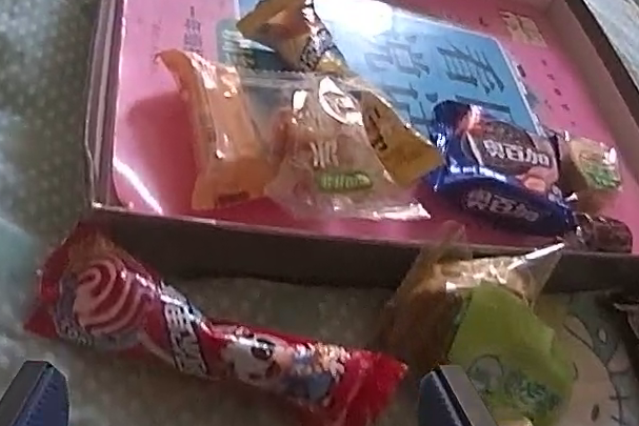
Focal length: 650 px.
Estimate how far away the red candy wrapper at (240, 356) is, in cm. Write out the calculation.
Real size ≈ 11.4 cm
Edge pixels: (40, 269), (378, 417)
Apparent size = √((378 - 40)² + (417 - 269)²) = 369 px
Depth = focal length · real size / apparent size = 650 · 11.4 / 369 = 20.1 cm
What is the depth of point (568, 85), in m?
0.364
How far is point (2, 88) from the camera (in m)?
0.255
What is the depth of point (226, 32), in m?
0.303
